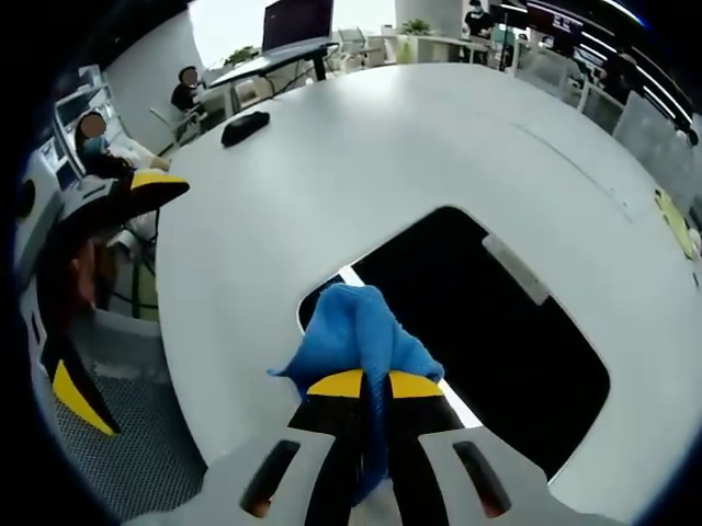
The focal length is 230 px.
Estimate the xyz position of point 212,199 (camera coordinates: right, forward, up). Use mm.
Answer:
(-195, 241, 87)

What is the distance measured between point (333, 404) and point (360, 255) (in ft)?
0.383

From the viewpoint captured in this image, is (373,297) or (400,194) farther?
(400,194)

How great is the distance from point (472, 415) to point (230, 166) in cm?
39.5

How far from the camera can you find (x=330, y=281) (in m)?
0.164

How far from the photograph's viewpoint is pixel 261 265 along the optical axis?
18.2 cm

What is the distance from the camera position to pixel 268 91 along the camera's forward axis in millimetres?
2423

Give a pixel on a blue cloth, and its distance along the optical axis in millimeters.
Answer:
(357,334), 115 millimeters

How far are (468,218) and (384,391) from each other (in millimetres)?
153

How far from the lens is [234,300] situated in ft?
0.550

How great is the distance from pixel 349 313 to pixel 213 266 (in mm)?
154

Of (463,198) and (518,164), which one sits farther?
(518,164)

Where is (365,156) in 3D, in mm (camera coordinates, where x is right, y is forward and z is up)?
(1, 244, 129)

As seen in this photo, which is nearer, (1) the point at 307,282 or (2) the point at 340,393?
(2) the point at 340,393

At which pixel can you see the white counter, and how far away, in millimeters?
(329,175), 231 millimeters

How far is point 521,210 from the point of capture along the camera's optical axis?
0.188 metres

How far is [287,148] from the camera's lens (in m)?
0.275

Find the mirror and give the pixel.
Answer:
(483, 329)

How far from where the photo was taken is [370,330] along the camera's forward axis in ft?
0.369

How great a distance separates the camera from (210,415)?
0.393ft
